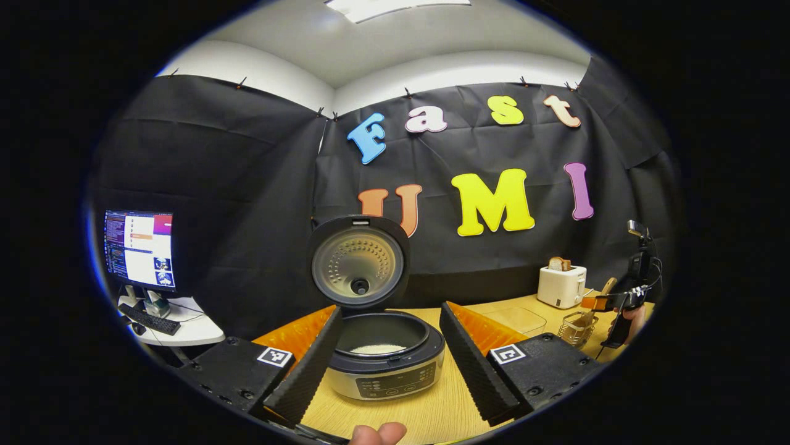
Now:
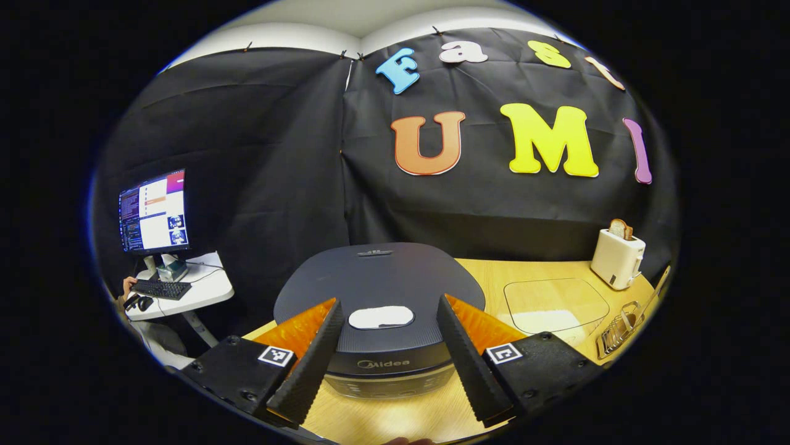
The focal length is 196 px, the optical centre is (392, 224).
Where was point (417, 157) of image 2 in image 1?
hidden
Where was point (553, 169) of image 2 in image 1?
[494, 229]
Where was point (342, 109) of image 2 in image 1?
[315, 174]
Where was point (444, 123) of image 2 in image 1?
[404, 196]
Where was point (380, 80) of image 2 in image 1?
[350, 146]
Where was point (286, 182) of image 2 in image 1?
[262, 241]
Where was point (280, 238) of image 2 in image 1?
[255, 294]
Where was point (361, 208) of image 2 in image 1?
hidden
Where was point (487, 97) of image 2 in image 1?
[441, 170]
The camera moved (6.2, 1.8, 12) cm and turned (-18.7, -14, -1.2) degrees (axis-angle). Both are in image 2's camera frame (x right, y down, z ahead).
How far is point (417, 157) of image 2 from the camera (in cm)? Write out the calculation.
Same point in image 1: hidden, so can't triangulate
Estimated depth ≈ 68.3 cm
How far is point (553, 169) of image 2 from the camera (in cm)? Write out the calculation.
Same point in image 1: (494, 229)
Lens distortion: too large to triangulate
Estimated depth ≈ 42.5 cm
